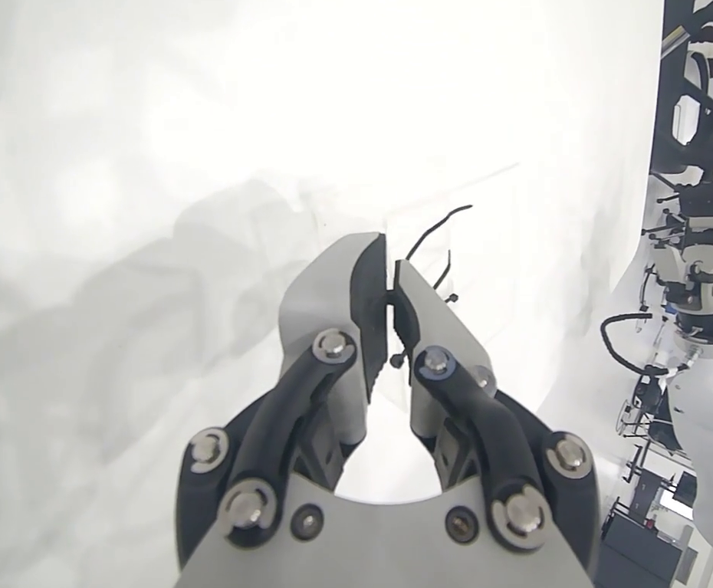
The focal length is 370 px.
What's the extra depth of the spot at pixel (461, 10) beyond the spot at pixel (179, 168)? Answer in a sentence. The spot at pixel (461, 10) is farther from the camera than the spot at pixel (179, 168) by 0.053 m.
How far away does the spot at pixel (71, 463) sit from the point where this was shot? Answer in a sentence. Measured from the camera, the spot at pixel (71, 463) is 0.121 m away.
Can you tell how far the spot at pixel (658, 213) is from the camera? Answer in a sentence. The spot at pixel (658, 213) has a depth from the camera of 3.316 m.
